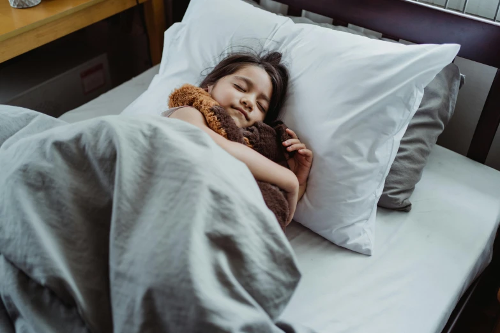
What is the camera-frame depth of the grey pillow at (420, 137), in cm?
117.5
